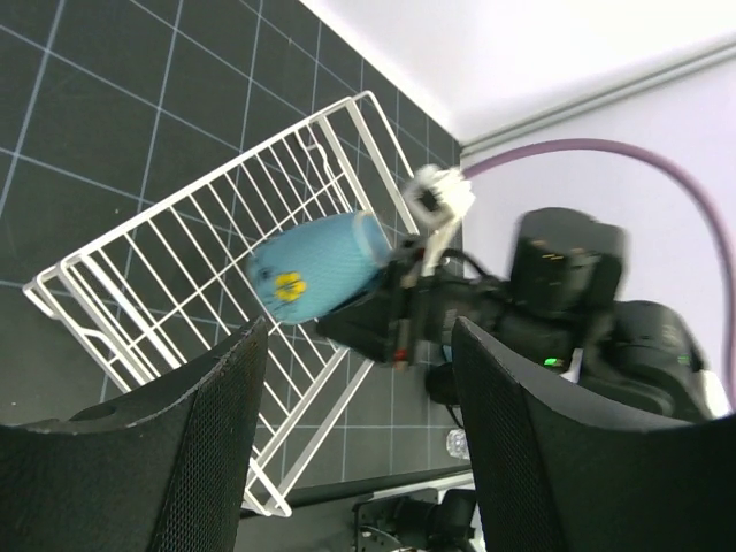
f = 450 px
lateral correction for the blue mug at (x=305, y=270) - Left.
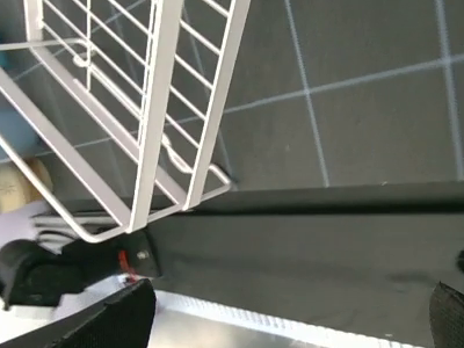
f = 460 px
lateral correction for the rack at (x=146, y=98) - Left.
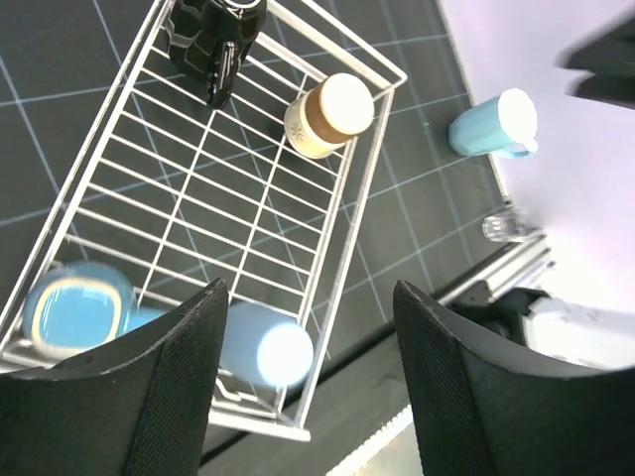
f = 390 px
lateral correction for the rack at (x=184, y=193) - Left.
